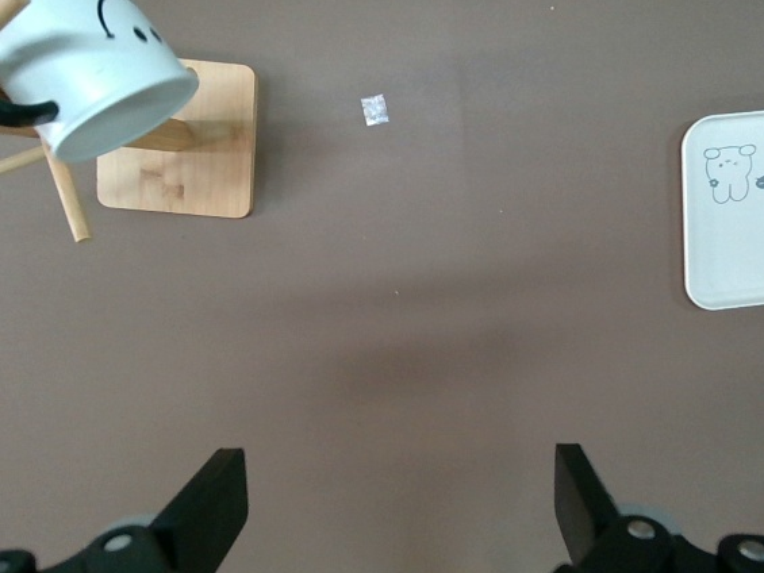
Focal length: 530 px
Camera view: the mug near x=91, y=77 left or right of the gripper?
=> left
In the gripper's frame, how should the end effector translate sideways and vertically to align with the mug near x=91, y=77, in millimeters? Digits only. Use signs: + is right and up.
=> -172, 148
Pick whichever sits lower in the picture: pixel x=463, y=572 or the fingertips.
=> pixel x=463, y=572
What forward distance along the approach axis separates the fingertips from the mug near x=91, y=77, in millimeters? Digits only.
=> 122
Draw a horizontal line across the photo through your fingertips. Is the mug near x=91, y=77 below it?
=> no
